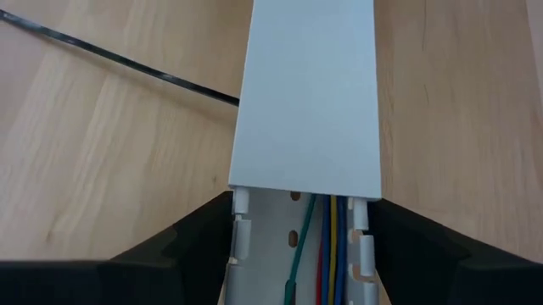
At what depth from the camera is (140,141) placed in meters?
0.152

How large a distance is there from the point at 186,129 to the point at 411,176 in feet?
0.413

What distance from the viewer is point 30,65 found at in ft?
0.543

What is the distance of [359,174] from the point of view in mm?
88

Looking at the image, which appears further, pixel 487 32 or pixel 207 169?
pixel 487 32

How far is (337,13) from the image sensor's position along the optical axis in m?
0.104

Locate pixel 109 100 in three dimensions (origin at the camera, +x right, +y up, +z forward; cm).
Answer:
(-9.6, 3.2, 15.9)

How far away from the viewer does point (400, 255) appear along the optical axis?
0.077 metres

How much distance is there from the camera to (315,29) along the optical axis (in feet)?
0.334

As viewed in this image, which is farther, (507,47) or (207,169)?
(507,47)

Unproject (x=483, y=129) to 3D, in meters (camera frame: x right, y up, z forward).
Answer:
(0.120, 0.015, 0.155)

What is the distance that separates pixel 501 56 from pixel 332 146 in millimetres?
158

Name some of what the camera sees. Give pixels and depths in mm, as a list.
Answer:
- plain white cover (306, 93): 95 mm

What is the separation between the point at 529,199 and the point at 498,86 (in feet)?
0.222

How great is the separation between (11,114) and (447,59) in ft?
0.857

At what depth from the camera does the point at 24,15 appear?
17.7 centimetres

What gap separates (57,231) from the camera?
0.451 ft

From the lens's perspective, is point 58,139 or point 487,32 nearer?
point 58,139
